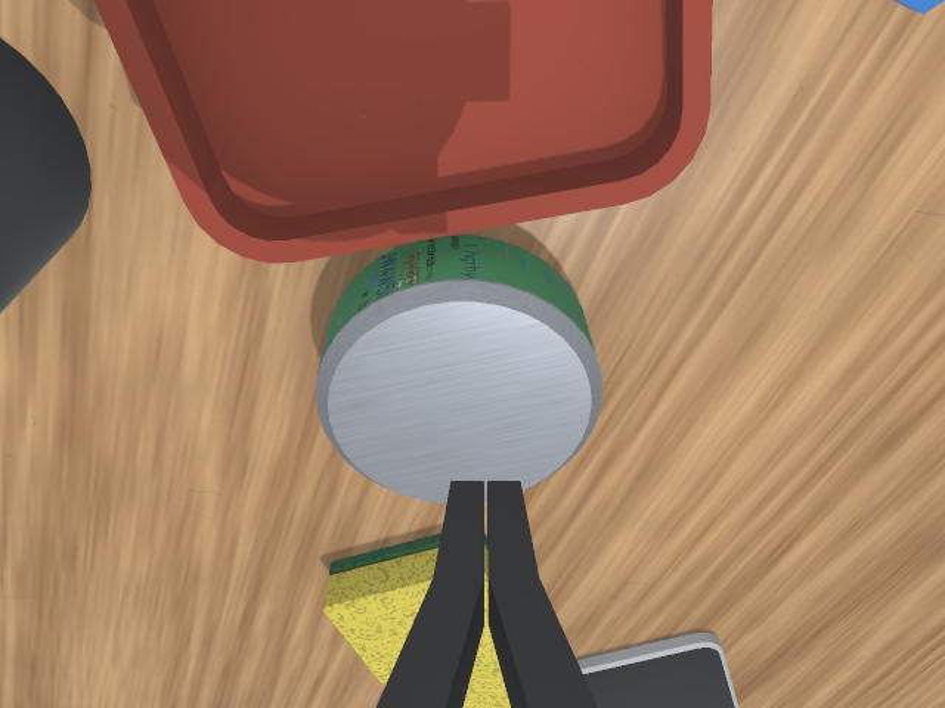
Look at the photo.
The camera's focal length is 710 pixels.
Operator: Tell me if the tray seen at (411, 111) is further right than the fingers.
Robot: no
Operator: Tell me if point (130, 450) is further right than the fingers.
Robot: no
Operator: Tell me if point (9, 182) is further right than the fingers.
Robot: no
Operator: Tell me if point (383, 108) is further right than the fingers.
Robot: no
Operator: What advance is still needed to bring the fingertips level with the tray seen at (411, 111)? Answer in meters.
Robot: about 0.099 meters
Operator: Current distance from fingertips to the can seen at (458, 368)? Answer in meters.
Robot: about 0.071 meters
